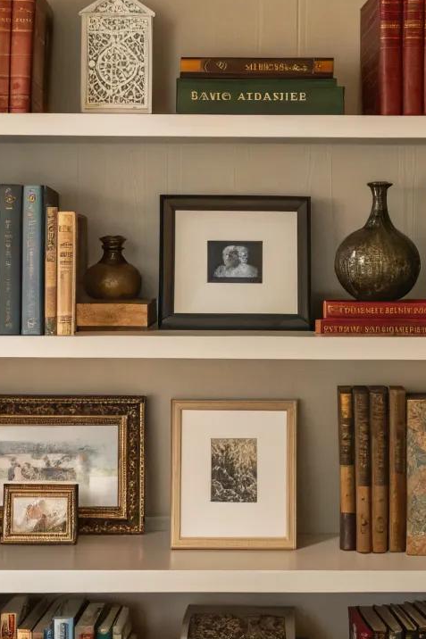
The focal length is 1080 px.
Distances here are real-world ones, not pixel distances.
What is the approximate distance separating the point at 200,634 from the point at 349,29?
1316 mm

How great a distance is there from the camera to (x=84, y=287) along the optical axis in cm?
230

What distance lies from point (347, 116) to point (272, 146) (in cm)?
30

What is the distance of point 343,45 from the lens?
233 cm

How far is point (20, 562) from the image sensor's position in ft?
7.09

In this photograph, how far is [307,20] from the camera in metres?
2.32

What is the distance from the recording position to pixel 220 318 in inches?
87.9

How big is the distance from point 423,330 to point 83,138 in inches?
31.0

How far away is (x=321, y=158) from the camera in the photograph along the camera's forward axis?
2.34 meters

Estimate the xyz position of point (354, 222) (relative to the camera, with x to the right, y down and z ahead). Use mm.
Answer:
(309, -213, 2353)

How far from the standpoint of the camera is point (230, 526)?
2270 millimetres

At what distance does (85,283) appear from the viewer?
229 cm

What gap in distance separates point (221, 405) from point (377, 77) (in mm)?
752

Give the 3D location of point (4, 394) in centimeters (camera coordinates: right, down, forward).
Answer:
(-46, 16, 238)

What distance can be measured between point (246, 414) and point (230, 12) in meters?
0.87

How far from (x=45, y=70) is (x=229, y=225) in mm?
500

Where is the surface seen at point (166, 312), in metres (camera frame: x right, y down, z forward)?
(-0.10, -0.01, 2.23)

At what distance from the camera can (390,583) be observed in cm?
210
